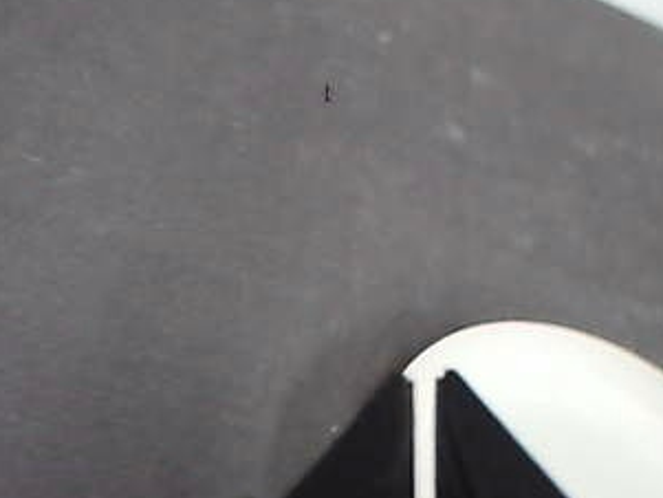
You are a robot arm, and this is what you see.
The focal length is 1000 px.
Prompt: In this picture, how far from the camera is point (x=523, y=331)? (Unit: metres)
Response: about 0.421 metres

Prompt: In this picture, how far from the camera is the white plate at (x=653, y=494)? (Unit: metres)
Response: about 0.417 metres

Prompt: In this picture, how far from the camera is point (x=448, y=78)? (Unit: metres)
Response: about 0.581 metres

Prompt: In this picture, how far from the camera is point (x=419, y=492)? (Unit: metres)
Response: about 0.371 metres

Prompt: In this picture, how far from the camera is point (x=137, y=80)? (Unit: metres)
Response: about 0.466 metres

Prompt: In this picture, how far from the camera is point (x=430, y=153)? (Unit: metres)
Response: about 0.523 metres

